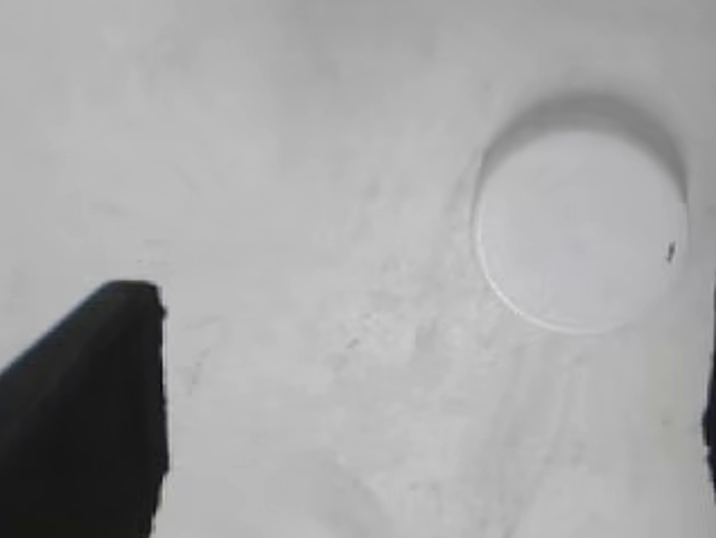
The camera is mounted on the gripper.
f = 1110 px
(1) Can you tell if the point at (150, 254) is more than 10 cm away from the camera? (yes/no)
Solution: yes
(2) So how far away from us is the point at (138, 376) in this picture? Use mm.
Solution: 115 mm
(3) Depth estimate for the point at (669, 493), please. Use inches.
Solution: 8.5 in
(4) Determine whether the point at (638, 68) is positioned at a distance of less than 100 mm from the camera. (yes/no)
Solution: no
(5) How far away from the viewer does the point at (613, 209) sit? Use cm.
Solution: 19.2 cm
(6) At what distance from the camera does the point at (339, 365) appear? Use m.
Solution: 0.217 m
